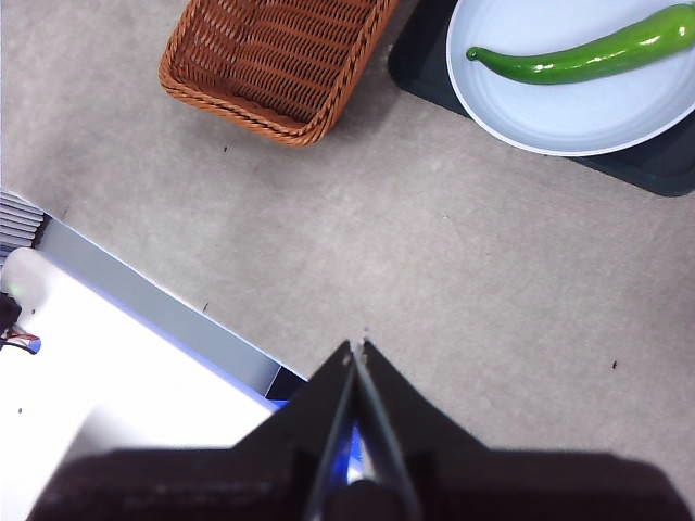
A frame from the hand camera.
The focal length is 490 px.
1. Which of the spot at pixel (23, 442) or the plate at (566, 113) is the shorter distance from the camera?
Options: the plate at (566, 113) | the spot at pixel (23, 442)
the plate at (566, 113)
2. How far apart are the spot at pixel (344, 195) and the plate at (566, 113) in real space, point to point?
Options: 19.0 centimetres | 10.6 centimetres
19.0 centimetres
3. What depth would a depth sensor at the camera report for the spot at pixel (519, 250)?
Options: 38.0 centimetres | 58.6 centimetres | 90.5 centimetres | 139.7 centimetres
38.0 centimetres
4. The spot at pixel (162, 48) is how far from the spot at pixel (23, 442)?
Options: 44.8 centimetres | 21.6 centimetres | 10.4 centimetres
44.8 centimetres
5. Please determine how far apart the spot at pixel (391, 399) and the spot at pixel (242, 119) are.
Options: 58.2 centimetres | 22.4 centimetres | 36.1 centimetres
36.1 centimetres
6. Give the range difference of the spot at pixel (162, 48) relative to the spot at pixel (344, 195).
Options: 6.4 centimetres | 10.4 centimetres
10.4 centimetres
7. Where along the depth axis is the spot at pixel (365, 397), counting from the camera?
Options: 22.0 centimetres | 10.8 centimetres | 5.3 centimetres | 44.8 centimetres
10.8 centimetres
